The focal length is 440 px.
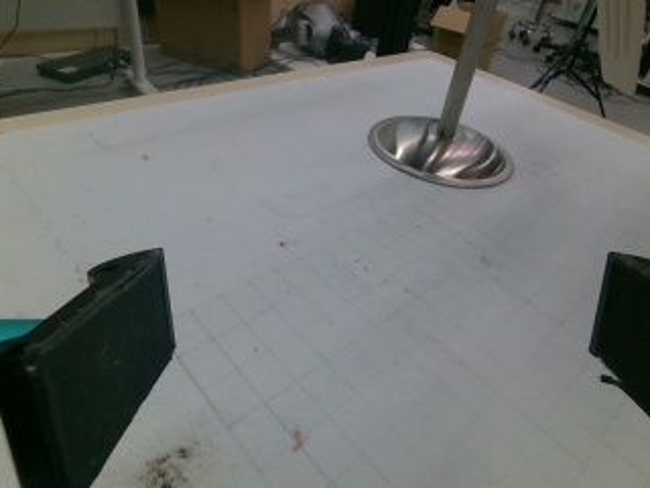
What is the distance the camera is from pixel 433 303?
0.277m

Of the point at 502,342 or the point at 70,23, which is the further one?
the point at 70,23

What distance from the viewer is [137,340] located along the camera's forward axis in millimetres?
77

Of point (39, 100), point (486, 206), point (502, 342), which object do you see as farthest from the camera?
point (39, 100)

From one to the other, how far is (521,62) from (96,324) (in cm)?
370.6

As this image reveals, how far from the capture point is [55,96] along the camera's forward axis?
1.860 metres

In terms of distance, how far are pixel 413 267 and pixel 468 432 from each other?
4.63 inches

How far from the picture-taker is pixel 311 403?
21.5 cm

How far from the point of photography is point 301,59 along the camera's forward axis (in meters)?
2.417

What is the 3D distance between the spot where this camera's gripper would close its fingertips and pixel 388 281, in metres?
0.178

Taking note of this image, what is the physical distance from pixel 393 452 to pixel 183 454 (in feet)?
0.303

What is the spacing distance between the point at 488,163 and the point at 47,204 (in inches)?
14.80

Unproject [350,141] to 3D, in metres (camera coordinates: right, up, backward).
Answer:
(0.026, 0.103, -0.441)

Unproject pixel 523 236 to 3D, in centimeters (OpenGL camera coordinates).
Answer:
(15.8, 0.6, -34.6)

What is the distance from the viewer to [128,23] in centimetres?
177.9

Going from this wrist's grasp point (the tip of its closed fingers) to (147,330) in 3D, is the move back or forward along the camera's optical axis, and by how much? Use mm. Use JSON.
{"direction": "back", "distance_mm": 33}

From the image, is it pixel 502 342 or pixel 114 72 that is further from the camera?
pixel 114 72

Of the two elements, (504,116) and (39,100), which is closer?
(504,116)

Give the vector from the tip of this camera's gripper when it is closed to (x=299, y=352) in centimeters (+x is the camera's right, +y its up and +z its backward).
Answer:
(-2.6, -5.1, -12.4)

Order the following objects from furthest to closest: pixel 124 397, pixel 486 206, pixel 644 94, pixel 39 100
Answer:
pixel 644 94
pixel 39 100
pixel 486 206
pixel 124 397

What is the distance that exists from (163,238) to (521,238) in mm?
267

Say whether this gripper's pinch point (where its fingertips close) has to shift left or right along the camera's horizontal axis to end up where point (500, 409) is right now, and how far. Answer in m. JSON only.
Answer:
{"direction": "right", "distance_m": 0.078}

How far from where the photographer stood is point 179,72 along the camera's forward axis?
2178mm

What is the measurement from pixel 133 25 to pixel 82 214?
1812 mm

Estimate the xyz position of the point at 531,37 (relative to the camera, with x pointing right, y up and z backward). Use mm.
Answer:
(1633, 1633, -3421)

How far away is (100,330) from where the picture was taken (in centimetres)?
6.7

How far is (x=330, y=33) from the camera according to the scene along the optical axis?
7.931ft
